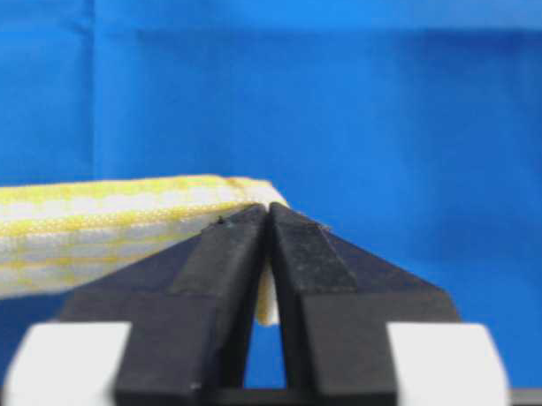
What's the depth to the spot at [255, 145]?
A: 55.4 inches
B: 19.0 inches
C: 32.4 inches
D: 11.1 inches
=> D
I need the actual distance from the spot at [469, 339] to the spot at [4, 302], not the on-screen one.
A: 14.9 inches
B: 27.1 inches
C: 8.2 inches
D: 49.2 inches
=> C
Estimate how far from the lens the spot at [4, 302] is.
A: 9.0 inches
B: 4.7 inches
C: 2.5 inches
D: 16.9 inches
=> A
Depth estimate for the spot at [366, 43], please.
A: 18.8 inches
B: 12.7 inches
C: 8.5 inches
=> B
